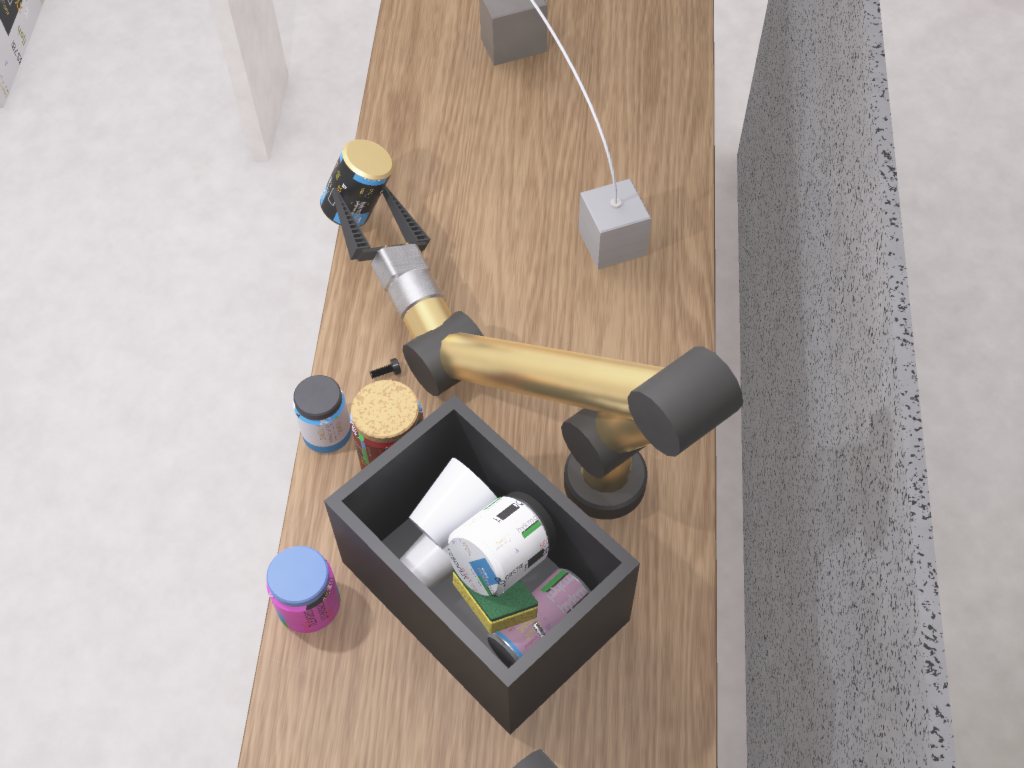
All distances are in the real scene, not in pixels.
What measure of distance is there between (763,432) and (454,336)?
2.785 feet

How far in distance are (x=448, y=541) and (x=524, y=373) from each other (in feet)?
0.70

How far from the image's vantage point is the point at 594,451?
1496 mm

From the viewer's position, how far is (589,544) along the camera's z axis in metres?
1.46

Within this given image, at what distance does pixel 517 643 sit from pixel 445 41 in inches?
41.01

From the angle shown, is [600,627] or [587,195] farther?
[587,195]

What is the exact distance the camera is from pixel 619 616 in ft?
4.95

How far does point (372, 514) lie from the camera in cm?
154.6

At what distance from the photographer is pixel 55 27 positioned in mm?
3250

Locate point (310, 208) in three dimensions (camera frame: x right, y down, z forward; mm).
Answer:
(-456, -397, 2936)

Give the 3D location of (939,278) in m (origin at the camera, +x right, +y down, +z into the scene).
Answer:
(0.927, -0.229, 2.813)

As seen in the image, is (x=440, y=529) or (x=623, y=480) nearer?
(x=440, y=529)

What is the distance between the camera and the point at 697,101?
2.00 meters

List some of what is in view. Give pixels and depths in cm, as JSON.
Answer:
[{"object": "jar", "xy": [501, 543], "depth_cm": 143.2}]

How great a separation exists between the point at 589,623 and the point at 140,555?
52.56 inches

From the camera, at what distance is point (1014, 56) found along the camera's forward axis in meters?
3.16

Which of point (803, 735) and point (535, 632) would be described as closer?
point (535, 632)

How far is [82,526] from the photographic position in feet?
8.29
